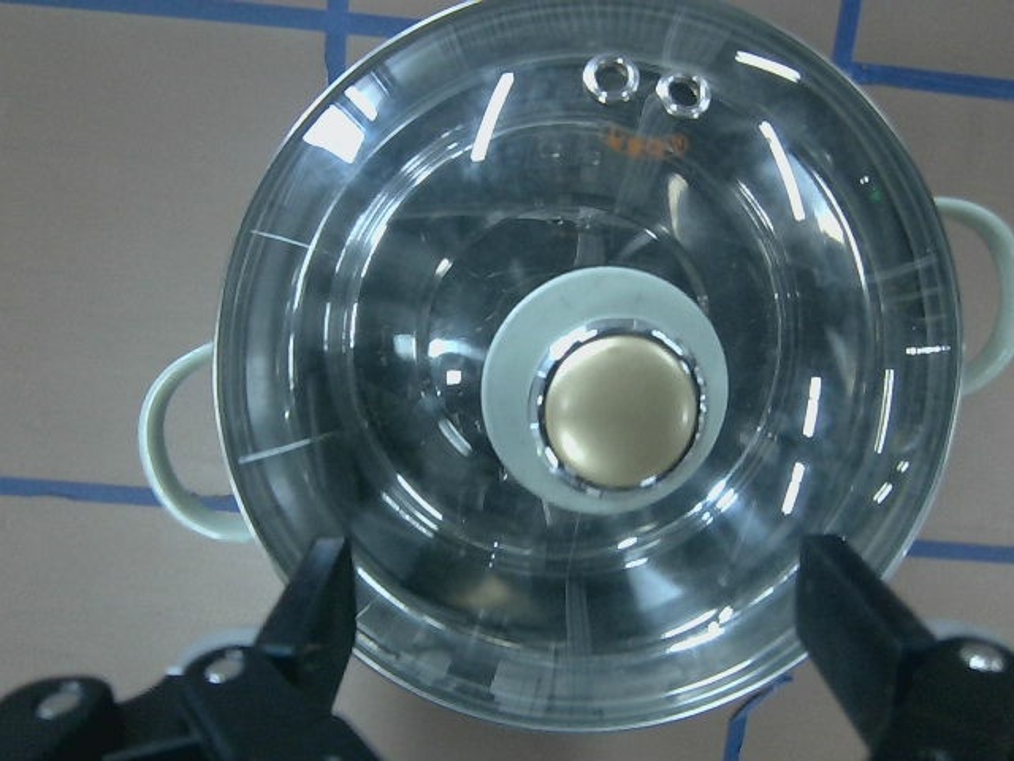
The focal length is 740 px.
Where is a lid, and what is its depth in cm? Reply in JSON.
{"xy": [590, 321], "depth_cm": 19.1}
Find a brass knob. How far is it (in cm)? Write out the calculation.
Position in the image: (621, 403)
Edge pixels: (544, 411), (697, 411)
Size in pixels = 697 - 544 = 153 px
Real size ≈ 3.8 cm
Depth = focal length * real size / size in pixels = 740 * 3.8 / 153 = 18.4 cm
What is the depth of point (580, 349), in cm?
18.1
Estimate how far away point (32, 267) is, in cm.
36.2
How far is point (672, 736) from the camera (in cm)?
41.5
